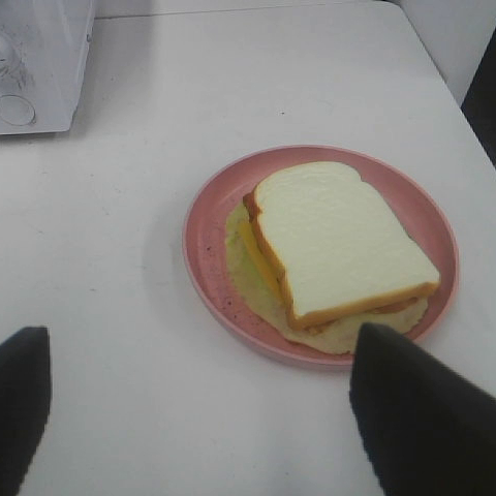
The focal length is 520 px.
How far does the sandwich at (x=336, y=243) lie from the point of view of this shot? [inches] Use a full sentence.
From where the picture was taken, the sandwich at (x=336, y=243) is about 14.7 in away.
If the gripper were to line up with the sandwich at (x=336, y=243), would it shift left or right? Use a full sentence.
With respect to the fingers, the sandwich at (x=336, y=243) is located on the right.
how far till the fingertips are even with the round pink plate at (x=207, y=243)
[inches] Use a full sentence.
Projected onto the approach axis, the distance from the fingertips to the round pink plate at (x=207, y=243) comes to 11.8 in.
Sideways move to line up with the round pink plate at (x=207, y=243), please. [inches] Use a full sentence.
For the fingers to line up with the round pink plate at (x=207, y=243), the hand should shift 0.4 in right.
